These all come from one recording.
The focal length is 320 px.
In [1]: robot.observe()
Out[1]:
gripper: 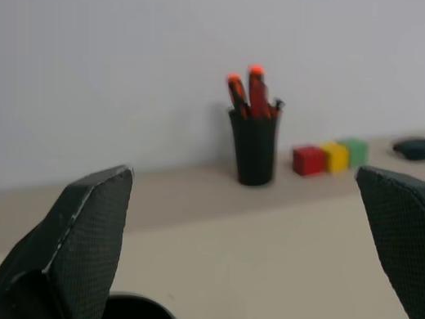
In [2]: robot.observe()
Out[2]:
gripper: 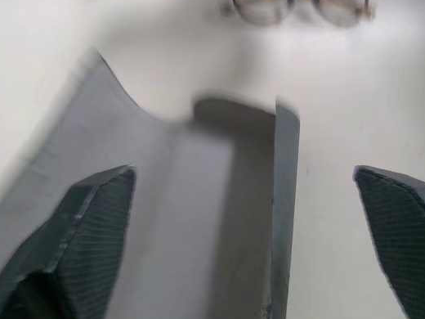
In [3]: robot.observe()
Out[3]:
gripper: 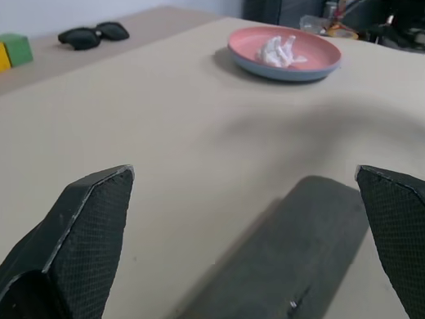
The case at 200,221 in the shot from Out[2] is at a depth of 15.6 cm.
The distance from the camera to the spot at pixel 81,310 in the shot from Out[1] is 6.7 cm.
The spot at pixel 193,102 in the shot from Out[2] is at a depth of 19.8 cm.
